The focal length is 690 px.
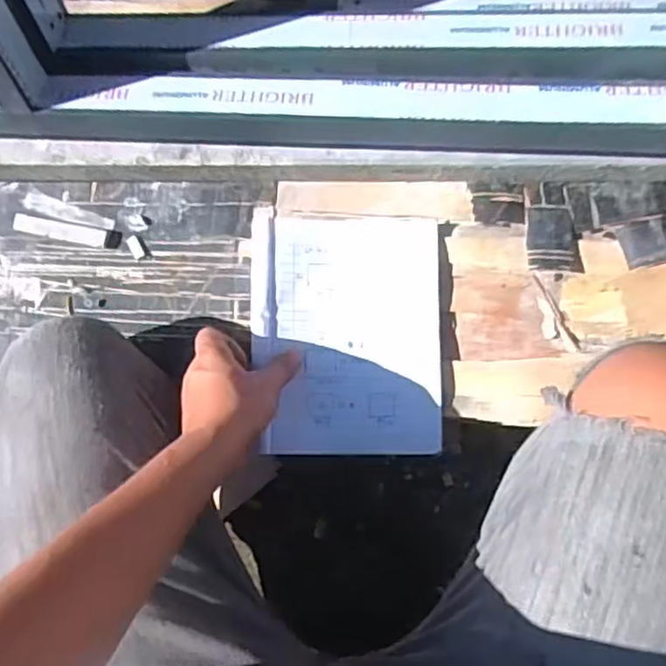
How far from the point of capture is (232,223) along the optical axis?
2.077 feet

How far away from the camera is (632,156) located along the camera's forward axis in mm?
534

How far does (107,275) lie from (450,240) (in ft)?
1.039

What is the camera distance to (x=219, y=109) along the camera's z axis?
1.856ft

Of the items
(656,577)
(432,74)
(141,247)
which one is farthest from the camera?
(141,247)

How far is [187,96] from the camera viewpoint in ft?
1.848

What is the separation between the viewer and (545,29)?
0.543 m

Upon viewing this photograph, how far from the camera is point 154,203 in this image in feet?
2.126

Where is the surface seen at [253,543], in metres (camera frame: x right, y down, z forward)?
(-0.079, 0.211, 0.694)

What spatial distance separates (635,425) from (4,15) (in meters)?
0.526

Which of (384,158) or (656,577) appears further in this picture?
(384,158)

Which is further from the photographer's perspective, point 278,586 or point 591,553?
point 278,586

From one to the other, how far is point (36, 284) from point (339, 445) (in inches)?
12.93

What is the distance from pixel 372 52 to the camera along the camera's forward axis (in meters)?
0.557

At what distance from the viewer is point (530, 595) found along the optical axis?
14.95 inches

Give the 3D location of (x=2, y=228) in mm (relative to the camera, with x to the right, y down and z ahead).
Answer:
(-319, -101, 666)

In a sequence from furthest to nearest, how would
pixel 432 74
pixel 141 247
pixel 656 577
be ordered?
pixel 141 247 → pixel 432 74 → pixel 656 577

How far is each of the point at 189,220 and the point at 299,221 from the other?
4.34 inches

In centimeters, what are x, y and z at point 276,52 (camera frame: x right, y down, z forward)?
(-4.6, -23.0, 56.7)

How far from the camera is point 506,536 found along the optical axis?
41.9 cm

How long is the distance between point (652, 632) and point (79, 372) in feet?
1.301

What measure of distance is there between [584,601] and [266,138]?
1.372ft
